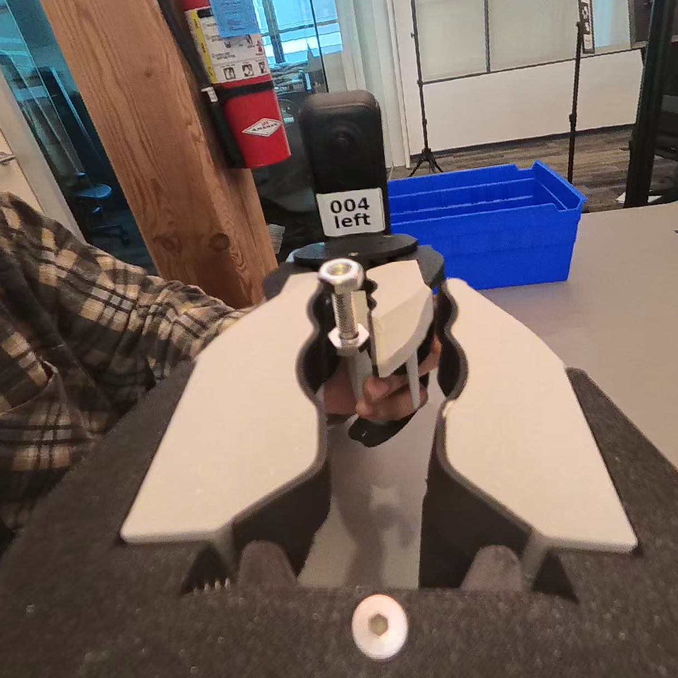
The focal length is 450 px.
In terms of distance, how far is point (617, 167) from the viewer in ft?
11.03

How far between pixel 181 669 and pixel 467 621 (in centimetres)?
3.0

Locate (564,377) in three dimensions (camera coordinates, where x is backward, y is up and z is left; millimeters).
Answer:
(-87, -7, -46)

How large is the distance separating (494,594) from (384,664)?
0.01 metres

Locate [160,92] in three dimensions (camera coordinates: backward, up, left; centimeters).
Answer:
(-70.7, 38.5, 27.1)

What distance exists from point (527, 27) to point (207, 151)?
4893 millimetres

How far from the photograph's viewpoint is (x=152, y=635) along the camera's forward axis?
0.05 m

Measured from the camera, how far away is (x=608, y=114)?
4353 millimetres

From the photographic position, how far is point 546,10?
4.04 metres

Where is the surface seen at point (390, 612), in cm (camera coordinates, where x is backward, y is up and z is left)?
(-5.2, -3.1, -0.6)

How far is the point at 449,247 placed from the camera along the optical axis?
1.648 feet

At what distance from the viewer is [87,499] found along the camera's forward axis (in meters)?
0.07

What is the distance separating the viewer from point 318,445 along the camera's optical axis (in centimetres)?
7.6

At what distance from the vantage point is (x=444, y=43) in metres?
4.34

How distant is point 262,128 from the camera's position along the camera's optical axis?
0.76m
